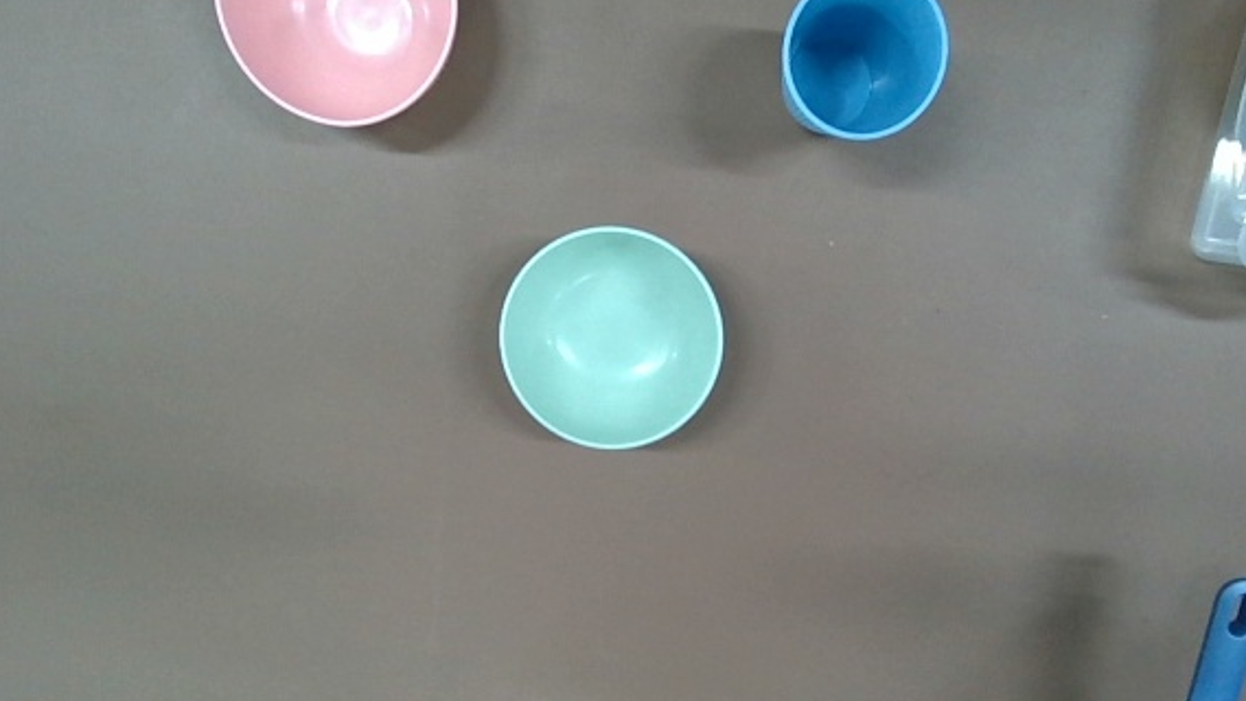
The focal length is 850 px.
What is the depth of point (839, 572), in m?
0.603
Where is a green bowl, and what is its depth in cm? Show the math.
Pixel: (612, 320)
Edge pixels: (500, 337), (721, 337)
Span in the image = 721 - 500 = 221 px
Actual span ≈ 13.6 cm
Distance from the camera = focal length · actual span / span in the image = 850 · 13.6 / 221 = 52.3 cm
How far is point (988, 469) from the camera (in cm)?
58.3
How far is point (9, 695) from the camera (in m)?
0.635
